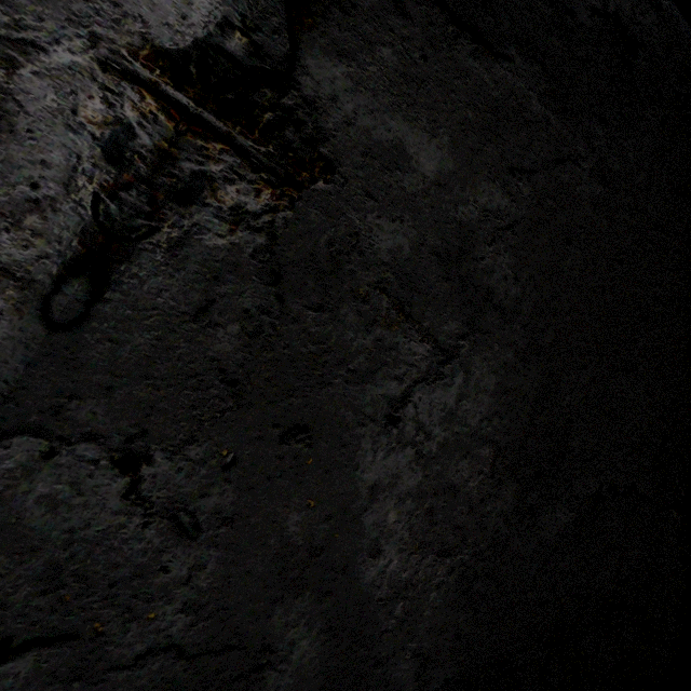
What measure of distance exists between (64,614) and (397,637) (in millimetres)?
1235

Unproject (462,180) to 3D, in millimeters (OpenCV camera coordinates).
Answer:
(584, -821, 1724)

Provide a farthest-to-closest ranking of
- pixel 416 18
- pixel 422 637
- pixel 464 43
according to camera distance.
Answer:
pixel 464 43 → pixel 416 18 → pixel 422 637

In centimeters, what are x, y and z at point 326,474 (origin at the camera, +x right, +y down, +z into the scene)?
(-8, 52, 138)

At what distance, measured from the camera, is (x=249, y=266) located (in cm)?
130

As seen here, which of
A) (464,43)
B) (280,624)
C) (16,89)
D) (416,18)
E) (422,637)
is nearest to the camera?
(16,89)

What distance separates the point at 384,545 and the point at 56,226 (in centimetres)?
167

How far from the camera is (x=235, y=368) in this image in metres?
1.26

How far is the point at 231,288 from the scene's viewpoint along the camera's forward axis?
127 centimetres

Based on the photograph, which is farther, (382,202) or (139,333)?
(382,202)

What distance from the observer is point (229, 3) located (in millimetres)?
1310

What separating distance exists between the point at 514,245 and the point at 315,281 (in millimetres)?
1150

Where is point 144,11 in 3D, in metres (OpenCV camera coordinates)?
(-0.70, -1.15, 1.19)

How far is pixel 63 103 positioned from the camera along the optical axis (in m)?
1.09

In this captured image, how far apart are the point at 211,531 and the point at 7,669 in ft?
1.99

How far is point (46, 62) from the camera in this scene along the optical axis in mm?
1080

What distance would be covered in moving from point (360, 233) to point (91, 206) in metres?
0.96

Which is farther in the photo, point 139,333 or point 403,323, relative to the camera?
point 403,323

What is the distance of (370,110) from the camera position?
153 centimetres

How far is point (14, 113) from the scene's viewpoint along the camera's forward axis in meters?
1.04

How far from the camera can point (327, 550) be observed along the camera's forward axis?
1370mm

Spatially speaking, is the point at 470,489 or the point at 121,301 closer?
the point at 121,301

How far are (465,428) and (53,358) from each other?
1634 millimetres
